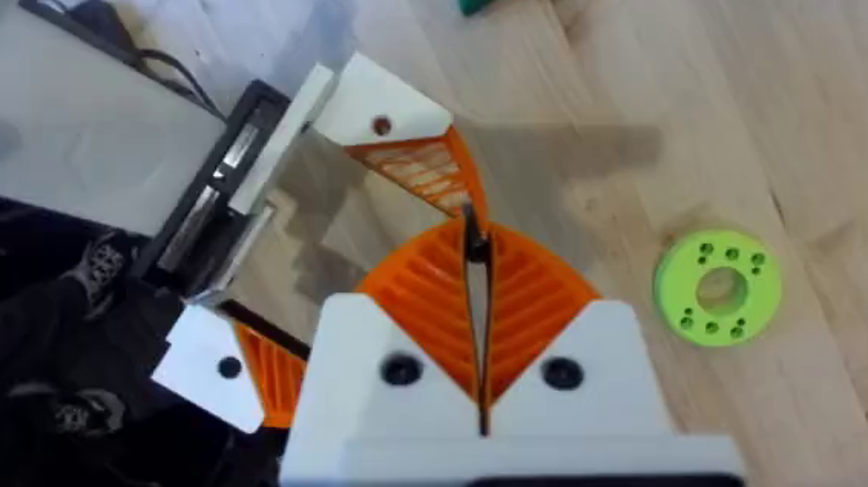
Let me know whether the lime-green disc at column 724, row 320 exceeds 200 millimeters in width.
no
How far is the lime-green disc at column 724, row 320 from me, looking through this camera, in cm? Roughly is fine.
approx. 41 centimeters
